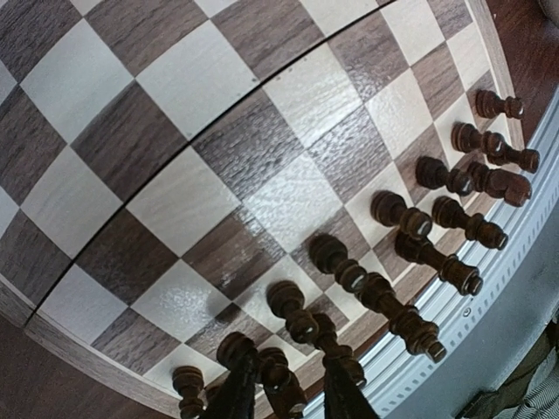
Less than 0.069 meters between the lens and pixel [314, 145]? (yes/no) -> No.
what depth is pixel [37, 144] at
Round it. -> 0.07 meters.
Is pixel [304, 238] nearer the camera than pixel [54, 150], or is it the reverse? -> Pixel [54, 150].
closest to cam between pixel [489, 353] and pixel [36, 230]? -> Pixel [36, 230].
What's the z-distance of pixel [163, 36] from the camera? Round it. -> 0.08 meters.
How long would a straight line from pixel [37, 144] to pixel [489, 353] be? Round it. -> 0.50 meters.
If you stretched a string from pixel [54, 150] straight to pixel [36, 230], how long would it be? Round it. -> 0.03 meters.
